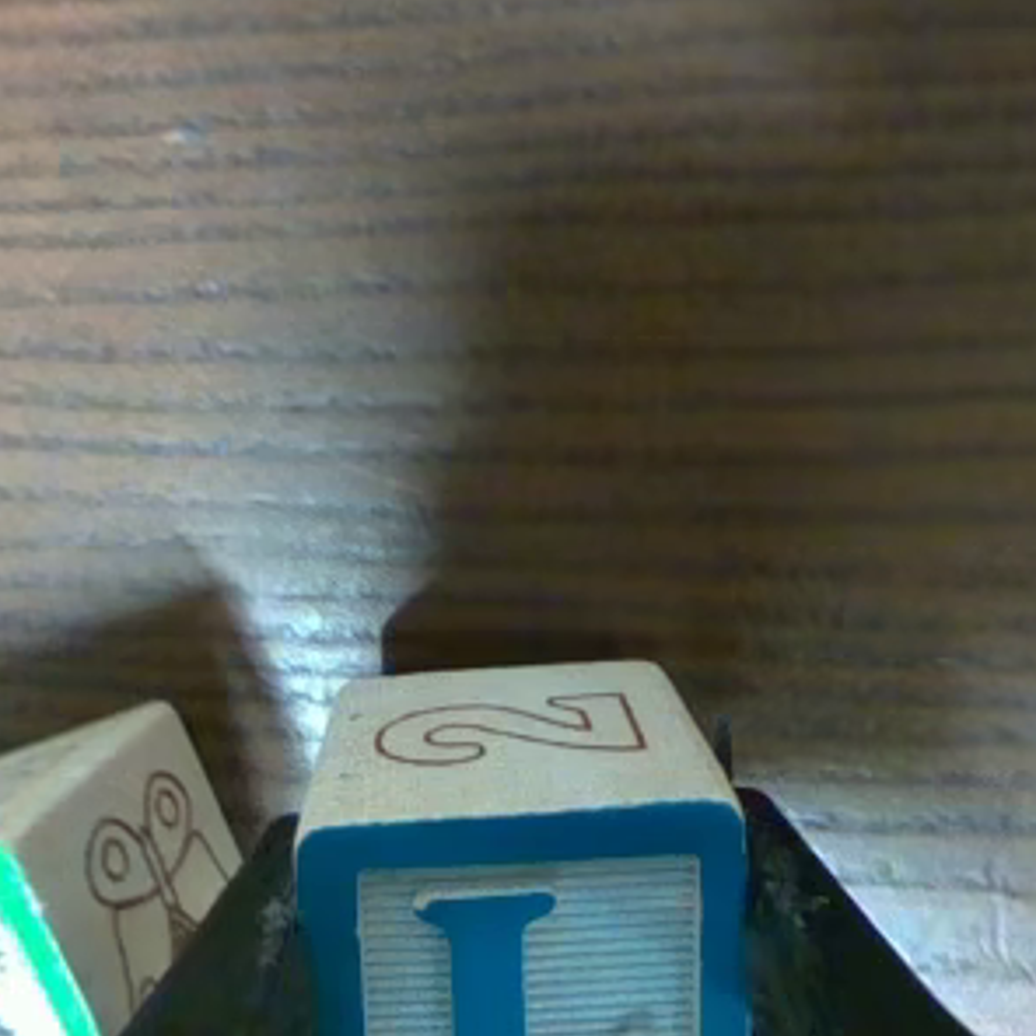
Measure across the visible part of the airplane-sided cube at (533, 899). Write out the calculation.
Physical size ~ 3.0 cm
Edge pixels: (299, 903), (744, 896)
Size in the image = sqrt((744 - 299)**2 + (903 - 896)**2) = 445 px
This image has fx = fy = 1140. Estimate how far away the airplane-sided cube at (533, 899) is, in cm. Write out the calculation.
Depth = focal length * physical size / size in the image = 1140 * 3.0 / 445 = 7.7 cm
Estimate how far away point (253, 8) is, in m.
0.10
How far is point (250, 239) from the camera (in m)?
0.10
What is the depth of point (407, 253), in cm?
10.3
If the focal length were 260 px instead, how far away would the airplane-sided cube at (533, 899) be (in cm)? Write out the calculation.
Depth = focal length * physical size / size in the image = 260 * 3.0 / 445 = 1.8 cm
